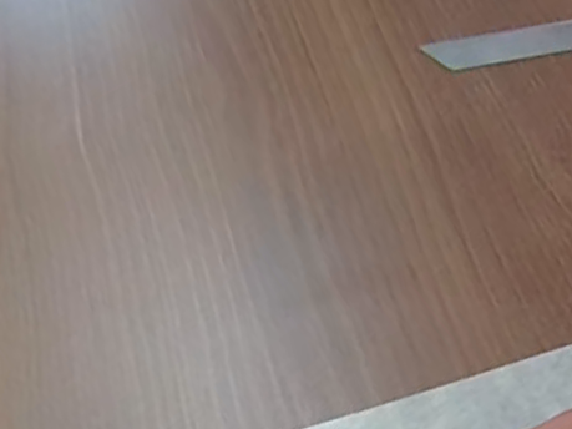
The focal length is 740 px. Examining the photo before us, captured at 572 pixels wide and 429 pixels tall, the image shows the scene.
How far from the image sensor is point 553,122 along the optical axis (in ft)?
0.94

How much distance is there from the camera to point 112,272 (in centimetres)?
26.7

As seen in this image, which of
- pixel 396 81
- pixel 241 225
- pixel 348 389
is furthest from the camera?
pixel 396 81

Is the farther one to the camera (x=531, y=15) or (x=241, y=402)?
(x=531, y=15)

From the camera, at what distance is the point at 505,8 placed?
32.8 cm

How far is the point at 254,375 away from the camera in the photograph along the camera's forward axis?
239 mm

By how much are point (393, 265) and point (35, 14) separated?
20.4 centimetres

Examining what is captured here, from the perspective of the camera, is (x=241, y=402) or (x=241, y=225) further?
(x=241, y=225)

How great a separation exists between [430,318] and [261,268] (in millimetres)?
61

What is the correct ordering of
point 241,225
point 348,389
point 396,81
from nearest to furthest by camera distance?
point 348,389 < point 241,225 < point 396,81

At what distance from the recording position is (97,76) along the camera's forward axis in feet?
1.06

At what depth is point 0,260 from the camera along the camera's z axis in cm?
27.4

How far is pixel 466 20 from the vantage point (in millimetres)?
325

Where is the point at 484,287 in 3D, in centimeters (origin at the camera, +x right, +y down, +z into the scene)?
(6.8, 2.5, 24.8)

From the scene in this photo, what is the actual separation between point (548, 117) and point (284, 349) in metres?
0.14

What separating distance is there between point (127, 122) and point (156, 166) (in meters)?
0.03

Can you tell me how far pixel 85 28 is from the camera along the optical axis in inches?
13.39

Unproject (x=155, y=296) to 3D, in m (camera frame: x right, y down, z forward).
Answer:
(-0.043, 0.028, 0.260)

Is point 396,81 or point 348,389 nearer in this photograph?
point 348,389

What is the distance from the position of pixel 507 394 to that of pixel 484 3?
7.42 inches

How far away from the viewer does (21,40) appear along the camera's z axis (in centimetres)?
34.0

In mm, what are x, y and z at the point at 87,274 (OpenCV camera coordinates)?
(-67, 21, 268)

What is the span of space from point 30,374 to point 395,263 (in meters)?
0.12
